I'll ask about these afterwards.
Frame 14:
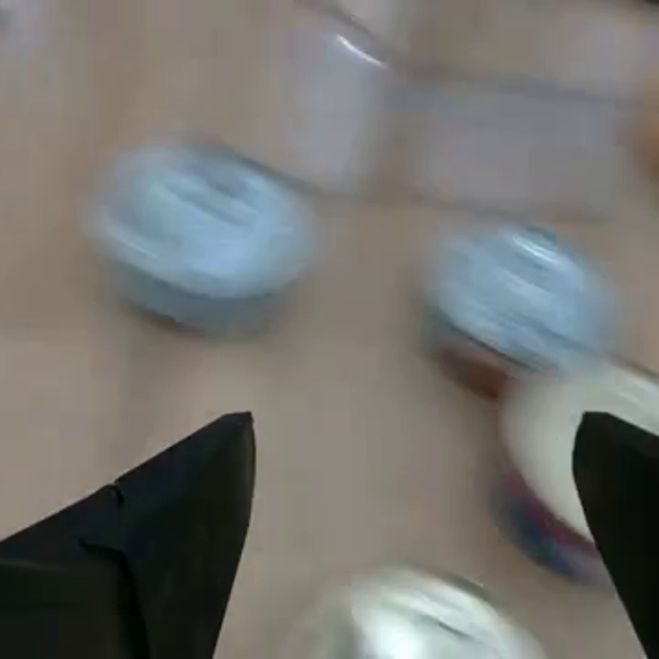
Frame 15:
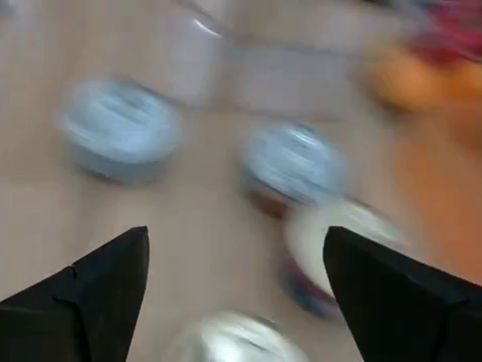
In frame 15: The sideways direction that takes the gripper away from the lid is right.
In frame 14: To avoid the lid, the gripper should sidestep right.
